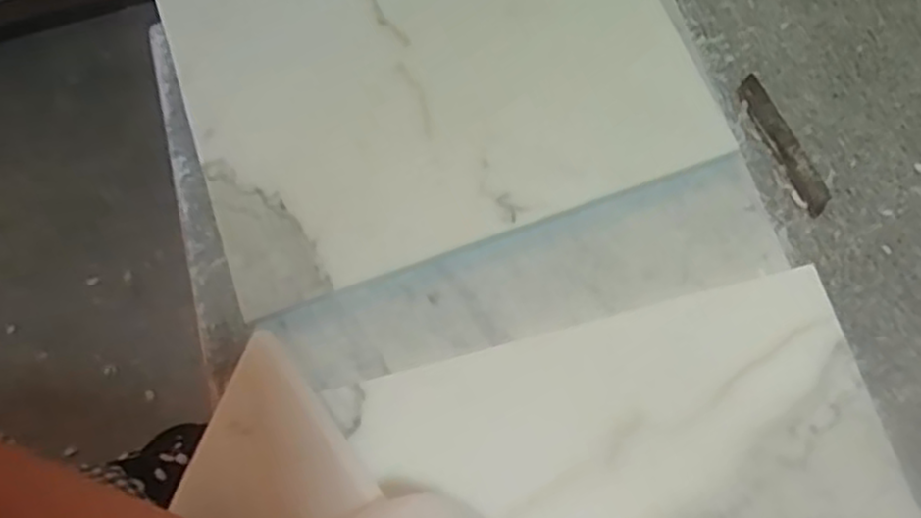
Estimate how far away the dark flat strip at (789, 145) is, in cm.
44.8
